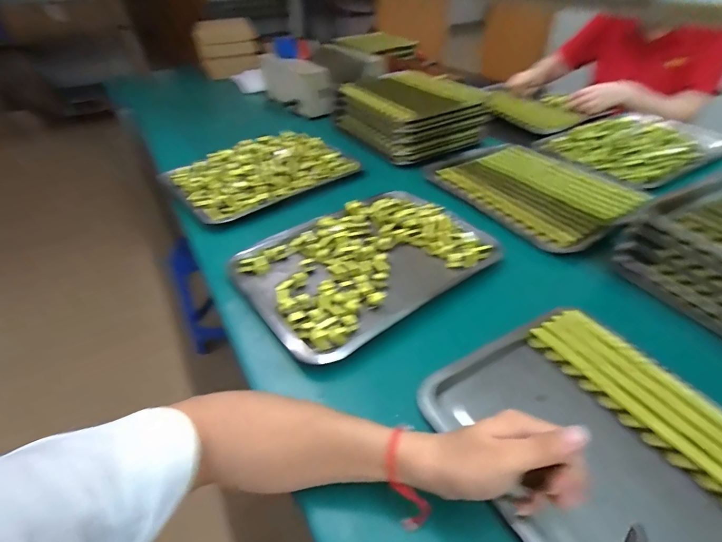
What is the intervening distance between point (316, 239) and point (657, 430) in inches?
20.14

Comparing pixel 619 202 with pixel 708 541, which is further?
pixel 619 202

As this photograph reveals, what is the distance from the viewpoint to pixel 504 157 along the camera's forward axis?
2.780 feet

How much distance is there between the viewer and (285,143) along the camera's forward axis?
2.816ft

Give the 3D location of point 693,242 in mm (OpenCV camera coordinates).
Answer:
(436, -38, 492)

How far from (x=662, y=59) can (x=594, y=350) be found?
44.45 inches

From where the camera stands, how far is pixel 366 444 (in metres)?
0.32

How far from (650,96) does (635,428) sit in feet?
3.82

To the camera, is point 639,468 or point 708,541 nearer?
point 708,541

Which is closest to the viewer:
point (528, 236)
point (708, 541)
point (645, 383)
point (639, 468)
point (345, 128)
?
point (708, 541)

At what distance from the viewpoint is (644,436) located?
0.39 meters

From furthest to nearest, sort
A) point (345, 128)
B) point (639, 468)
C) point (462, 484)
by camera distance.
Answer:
point (345, 128)
point (639, 468)
point (462, 484)

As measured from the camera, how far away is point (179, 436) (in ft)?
1.05

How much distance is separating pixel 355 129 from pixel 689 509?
1.00m

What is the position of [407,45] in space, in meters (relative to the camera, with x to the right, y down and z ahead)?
(0.208, -1.021, 1.696)

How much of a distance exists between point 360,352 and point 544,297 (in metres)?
0.37

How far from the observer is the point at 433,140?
2.975 feet

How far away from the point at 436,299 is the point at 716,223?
1.172ft

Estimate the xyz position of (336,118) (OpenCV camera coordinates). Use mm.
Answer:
(-73, -456, 1125)

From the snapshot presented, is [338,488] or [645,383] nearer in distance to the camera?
[338,488]

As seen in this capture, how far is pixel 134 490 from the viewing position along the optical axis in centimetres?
26.9

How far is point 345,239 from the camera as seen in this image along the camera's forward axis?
63.0 centimetres

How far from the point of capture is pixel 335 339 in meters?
0.48
